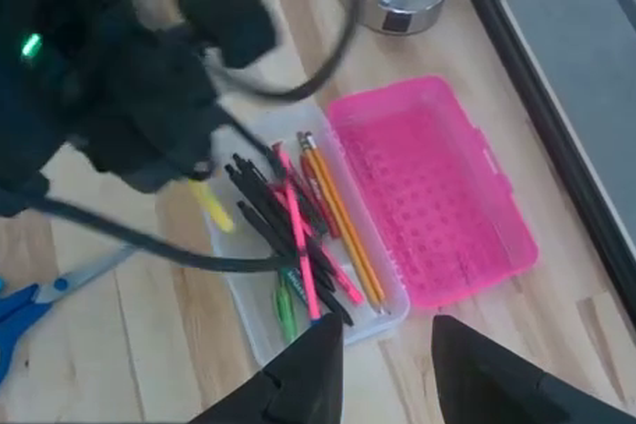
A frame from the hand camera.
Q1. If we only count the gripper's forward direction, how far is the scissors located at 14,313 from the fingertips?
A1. 0.221 m

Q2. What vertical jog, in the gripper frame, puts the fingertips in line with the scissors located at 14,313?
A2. 0.113 m down

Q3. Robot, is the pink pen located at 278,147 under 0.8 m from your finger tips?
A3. yes

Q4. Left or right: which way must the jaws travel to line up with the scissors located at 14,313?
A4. left

